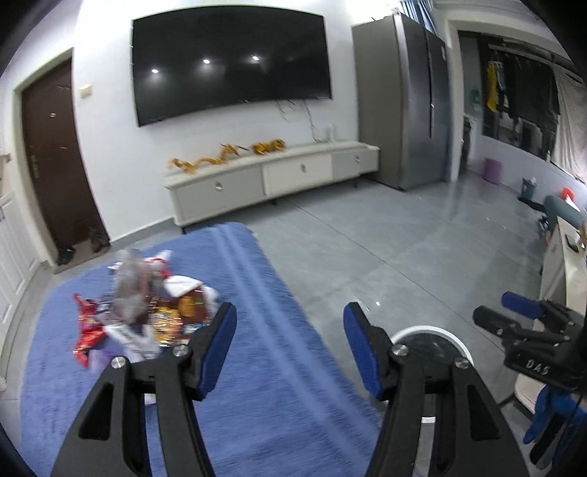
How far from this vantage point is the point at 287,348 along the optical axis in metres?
0.245

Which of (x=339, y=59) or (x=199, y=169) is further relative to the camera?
(x=339, y=59)

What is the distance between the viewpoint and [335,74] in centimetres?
159.4

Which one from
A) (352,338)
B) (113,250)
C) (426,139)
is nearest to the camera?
(352,338)

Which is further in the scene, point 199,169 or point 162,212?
point 162,212

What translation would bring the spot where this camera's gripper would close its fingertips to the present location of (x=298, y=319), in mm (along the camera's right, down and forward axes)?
(11, 57, 149)

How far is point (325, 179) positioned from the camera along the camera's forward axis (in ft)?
5.730

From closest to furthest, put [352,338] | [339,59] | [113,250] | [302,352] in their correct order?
[352,338]
[302,352]
[113,250]
[339,59]

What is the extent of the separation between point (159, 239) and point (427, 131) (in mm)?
2527

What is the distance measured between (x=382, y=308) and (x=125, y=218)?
1751 millimetres

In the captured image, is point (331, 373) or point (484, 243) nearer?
point (331, 373)

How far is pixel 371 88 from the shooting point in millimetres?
1628

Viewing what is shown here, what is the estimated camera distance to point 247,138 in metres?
1.550

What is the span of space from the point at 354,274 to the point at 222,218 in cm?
107.3

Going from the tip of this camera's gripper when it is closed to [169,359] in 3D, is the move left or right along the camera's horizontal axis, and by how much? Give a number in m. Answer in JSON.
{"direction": "left", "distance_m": 0.044}

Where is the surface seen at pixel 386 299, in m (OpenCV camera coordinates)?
(0.409, 0.221, 0.876)

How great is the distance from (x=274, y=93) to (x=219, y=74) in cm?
44.6

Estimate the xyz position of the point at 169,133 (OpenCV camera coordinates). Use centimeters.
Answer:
(-83.0, -79.1, 124.4)

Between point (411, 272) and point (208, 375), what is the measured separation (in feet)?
3.696

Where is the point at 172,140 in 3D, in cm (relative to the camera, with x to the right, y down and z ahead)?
(-81.6, -74.7, 128.2)

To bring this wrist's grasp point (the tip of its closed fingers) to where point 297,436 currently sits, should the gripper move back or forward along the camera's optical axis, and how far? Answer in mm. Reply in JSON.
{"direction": "forward", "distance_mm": 25}

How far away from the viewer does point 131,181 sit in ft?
4.125

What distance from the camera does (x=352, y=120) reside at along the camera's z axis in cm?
192.6

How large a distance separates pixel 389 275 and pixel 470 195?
1896 mm

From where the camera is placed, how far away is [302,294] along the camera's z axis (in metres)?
0.952

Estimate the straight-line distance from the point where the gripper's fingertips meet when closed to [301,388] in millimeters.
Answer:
132

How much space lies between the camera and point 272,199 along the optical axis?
1.846 meters
